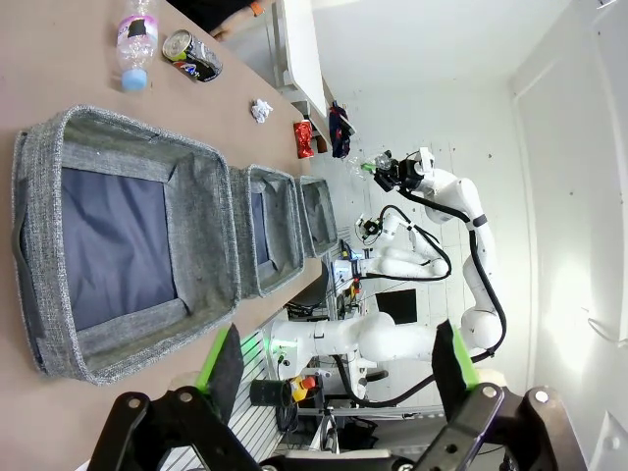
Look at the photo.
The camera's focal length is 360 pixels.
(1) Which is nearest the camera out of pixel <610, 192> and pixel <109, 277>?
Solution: Pixel <109, 277>
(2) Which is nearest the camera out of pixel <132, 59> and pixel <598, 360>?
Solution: Pixel <132, 59>
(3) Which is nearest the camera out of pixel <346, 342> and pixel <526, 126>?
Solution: Pixel <346, 342>
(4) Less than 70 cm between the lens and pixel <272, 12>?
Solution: No
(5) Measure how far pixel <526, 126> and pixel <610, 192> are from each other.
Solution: 163 cm
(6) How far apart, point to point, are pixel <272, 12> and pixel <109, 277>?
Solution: 132 cm
